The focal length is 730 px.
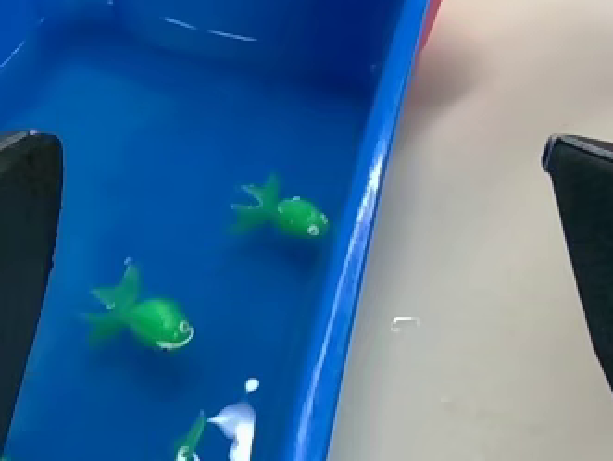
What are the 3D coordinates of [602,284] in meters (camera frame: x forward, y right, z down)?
(0.090, 0.035, 0.006)

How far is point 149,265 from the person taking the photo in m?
0.273

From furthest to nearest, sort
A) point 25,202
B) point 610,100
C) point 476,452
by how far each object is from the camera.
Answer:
point 610,100 → point 476,452 → point 25,202

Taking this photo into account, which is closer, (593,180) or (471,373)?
(593,180)

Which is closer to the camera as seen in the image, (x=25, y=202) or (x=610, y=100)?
(x=25, y=202)

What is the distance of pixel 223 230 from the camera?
11.40 inches

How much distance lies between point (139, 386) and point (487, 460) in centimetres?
11.8

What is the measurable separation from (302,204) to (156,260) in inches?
2.46

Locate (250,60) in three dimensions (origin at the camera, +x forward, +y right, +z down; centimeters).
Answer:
(37.0, -2.9, -8.8)

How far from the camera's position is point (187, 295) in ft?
0.871

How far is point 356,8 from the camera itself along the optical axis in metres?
0.338

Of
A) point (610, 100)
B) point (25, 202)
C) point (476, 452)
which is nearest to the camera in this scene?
point (25, 202)

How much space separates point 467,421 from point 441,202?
0.362 ft

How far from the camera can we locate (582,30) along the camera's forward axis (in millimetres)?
456

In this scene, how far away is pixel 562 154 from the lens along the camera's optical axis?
0.329 feet

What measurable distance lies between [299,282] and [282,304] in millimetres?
12

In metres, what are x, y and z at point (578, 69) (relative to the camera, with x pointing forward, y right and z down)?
(0.425, 0.157, -0.094)

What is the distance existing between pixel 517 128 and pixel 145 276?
215 mm

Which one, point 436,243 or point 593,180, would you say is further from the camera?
point 436,243

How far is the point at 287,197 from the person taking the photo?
12.20 inches

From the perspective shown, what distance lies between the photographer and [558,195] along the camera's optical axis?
0.337 ft

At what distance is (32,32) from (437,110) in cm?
21.4

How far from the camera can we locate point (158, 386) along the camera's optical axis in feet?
0.789
